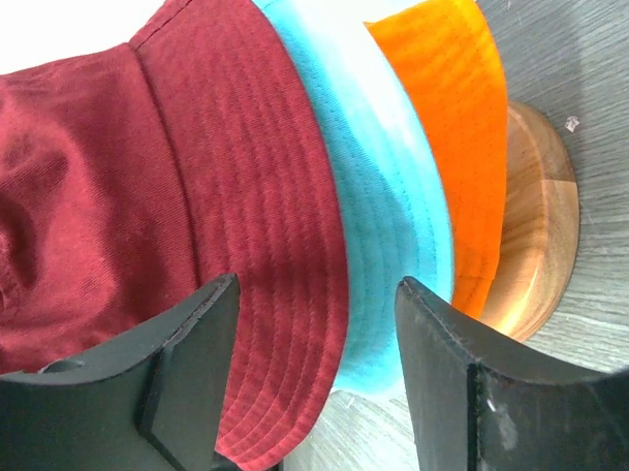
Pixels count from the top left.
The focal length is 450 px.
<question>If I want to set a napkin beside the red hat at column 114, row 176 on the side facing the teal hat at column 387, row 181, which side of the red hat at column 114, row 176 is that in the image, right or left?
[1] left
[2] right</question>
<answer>[2] right</answer>
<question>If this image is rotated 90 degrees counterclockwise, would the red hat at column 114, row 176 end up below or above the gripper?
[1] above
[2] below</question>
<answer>[2] below</answer>
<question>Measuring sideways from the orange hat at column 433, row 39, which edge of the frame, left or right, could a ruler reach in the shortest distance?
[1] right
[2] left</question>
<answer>[1] right</answer>
